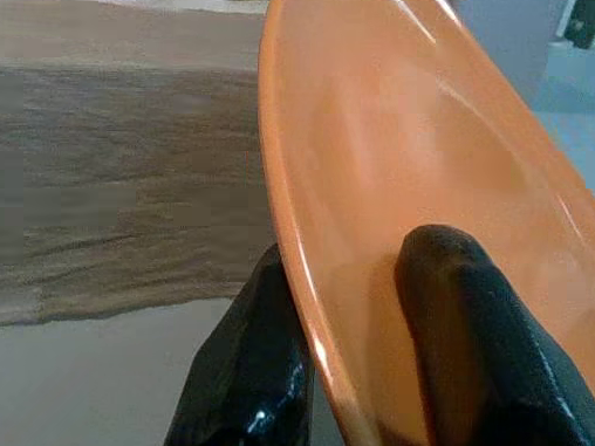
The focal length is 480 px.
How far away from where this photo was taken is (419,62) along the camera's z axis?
17.6 centimetres

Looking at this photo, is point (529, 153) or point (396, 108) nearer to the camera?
point (396, 108)

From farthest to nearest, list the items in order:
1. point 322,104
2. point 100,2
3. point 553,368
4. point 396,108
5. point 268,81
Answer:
point 100,2, point 396,108, point 322,104, point 268,81, point 553,368

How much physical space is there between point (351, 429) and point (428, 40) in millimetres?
167

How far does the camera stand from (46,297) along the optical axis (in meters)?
0.37

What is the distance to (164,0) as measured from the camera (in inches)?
21.72

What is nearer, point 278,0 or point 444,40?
point 278,0

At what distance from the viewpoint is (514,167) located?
0.20 m

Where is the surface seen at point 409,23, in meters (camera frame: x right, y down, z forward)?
(0.043, -0.077, 0.179)

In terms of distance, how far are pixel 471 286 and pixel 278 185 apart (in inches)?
1.32

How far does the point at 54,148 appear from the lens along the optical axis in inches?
11.88

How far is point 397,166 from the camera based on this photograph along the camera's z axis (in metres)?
0.14

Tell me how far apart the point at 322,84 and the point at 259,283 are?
6.5 centimetres

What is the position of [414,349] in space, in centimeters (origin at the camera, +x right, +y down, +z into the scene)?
(2.1, 2.3, 8.6)

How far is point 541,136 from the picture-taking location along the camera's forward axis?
20.8 centimetres

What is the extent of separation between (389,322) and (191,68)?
0.839 feet

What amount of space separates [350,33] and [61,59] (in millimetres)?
215

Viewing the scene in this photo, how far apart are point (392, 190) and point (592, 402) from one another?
7.8 centimetres

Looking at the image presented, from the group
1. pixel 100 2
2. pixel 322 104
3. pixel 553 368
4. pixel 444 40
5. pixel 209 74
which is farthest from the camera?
pixel 100 2

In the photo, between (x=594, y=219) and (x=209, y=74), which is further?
(x=209, y=74)

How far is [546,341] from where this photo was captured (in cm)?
6.4

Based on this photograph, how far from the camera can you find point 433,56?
18.6 cm

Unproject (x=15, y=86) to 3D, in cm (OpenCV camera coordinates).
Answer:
(-16.0, -7.8, 27.7)
